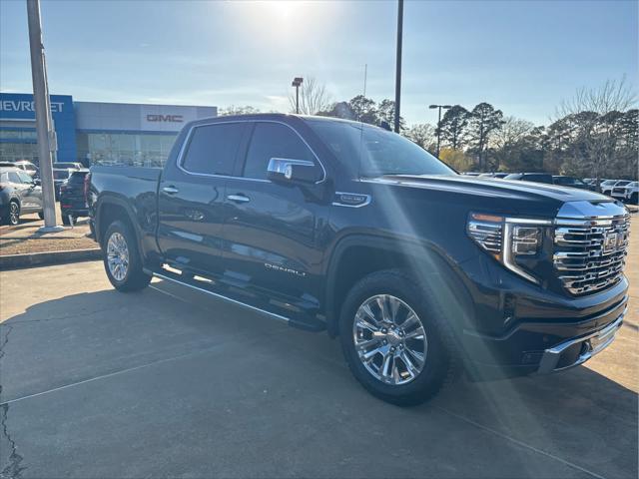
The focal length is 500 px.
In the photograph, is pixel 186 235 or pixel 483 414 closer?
pixel 483 414

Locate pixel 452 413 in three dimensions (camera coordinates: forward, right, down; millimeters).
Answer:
(3408, 908, 1187)

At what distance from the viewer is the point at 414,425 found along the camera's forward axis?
3.22 metres

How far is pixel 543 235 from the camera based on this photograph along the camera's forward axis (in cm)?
294

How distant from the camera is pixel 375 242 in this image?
3471mm

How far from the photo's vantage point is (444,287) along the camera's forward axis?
10.3 ft

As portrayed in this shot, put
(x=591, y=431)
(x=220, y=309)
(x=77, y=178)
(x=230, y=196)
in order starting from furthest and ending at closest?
(x=77, y=178)
(x=220, y=309)
(x=230, y=196)
(x=591, y=431)

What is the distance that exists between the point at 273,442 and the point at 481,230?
1.78 meters

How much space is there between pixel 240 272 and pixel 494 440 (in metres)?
2.55

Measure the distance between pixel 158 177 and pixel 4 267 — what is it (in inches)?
166

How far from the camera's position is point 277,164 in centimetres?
380

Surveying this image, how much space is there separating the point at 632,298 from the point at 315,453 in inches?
213

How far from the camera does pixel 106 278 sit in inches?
290

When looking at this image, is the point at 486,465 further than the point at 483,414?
No

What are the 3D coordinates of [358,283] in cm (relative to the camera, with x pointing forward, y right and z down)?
(362, 29, 32)

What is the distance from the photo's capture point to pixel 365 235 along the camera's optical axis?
3531 mm

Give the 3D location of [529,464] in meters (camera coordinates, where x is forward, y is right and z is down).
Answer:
(2.81, 1.18, 1.26)

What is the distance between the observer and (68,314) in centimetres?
549

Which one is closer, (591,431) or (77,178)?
(591,431)

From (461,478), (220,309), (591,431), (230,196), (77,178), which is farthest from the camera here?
(77,178)

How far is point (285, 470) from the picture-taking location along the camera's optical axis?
272 centimetres

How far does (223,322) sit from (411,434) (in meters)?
2.73

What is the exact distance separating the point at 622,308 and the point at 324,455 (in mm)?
2344
